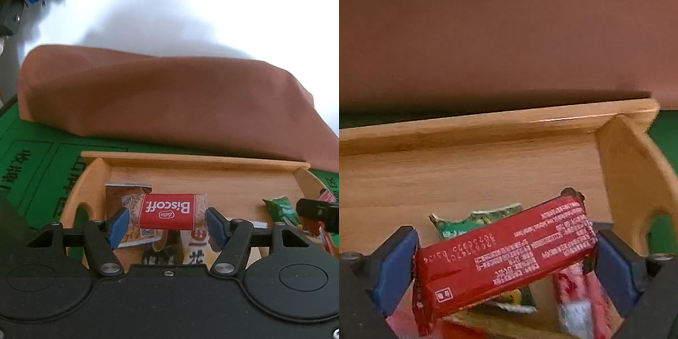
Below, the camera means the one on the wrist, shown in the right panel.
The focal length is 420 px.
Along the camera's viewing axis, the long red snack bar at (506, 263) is 13 cm out.
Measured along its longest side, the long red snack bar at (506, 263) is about 6 cm.
